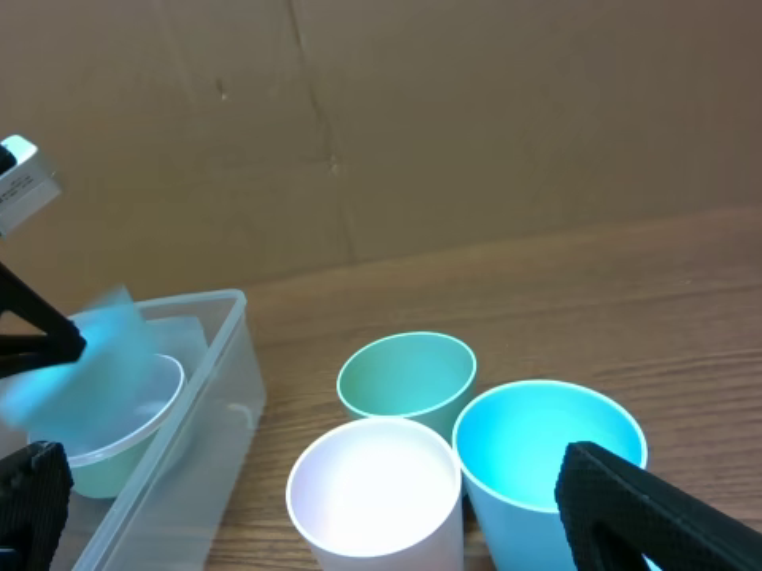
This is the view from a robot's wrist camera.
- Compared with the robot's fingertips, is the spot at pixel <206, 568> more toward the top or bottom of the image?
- Bottom
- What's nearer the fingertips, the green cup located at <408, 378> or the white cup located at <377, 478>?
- The white cup
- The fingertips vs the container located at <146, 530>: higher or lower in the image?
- Higher
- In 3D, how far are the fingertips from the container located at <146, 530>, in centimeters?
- 19 cm
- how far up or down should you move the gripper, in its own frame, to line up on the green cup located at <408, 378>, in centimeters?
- Down by 12 cm
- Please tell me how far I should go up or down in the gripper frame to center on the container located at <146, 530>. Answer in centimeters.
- Down by 14 cm
